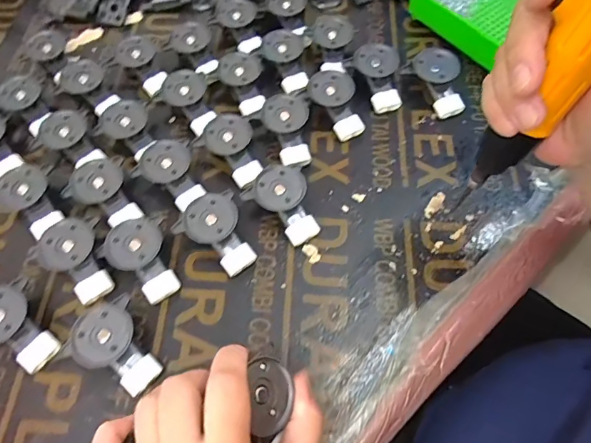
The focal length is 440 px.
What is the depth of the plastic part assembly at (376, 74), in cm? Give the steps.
Opposite edges: (364, 44), (397, 109)
Actual size ≈ 7.3 cm
Size in the image = √((397 − 364)² + (109 − 44)²) = 73 px
Depth = focal length × actual size / size in the image = 440 × 7.3 / 73 = 44.0 cm
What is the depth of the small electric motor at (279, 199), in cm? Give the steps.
Opposite edges: (258, 174), (320, 230)
Actual size ≈ 7.1 cm
Size in the image = √((320 − 258)² + (230 − 174)²) = 84 px
Depth = focal length × actual size / size in the image = 440 × 7.1 / 84 = 37.2 cm
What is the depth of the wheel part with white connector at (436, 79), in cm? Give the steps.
Opposite edges: (417, 53), (465, 109)
Actual size ≈ 7.2 cm
Size in the image = √((465 − 417)² + (109 − 53)²) = 74 px
Depth = focal length × actual size / size in the image = 440 × 7.2 / 74 = 42.8 cm
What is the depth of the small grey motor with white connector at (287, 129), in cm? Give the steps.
Opposite edges: (284, 93), (287, 165)
Actual size ≈ 6.7 cm
Size in the image = √((287 − 284)² + (165 − 93)²) = 72 px
Depth = focal length × actual size / size in the image = 440 × 6.7 / 72 = 40.9 cm
